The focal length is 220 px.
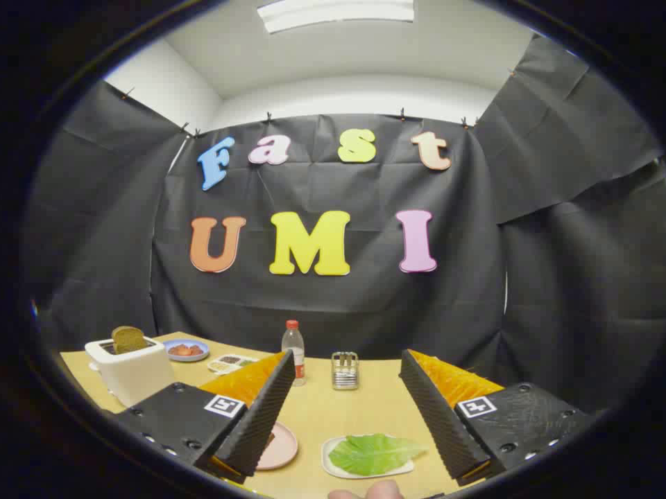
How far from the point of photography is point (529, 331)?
1.744 feet

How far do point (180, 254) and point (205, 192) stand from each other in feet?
1.297

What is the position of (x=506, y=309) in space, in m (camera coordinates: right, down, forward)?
(0.741, 0.299, 0.712)

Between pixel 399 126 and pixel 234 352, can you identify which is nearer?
pixel 234 352

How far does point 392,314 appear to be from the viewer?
0.881 meters

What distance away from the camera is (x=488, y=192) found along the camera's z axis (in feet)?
2.775

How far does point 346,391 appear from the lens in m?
0.482

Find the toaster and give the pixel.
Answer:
(130, 371)

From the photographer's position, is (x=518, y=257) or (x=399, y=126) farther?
(x=399, y=126)

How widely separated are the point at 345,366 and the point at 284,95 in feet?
6.581

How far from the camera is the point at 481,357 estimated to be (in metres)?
0.738

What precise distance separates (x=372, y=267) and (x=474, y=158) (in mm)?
849

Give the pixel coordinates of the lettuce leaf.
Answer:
(371, 453)

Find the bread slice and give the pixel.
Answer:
(129,339)

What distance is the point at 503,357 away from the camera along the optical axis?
0.638 metres

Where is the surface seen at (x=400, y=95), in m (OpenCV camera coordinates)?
(0.427, -1.248, 1.142)

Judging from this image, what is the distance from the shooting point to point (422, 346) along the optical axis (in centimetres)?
85.1

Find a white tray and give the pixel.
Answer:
(329, 466)

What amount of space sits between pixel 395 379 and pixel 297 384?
28.9 cm

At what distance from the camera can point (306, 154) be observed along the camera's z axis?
103.0 centimetres

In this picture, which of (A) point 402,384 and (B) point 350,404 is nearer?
(B) point 350,404

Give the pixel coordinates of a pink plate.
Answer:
[282, 447]
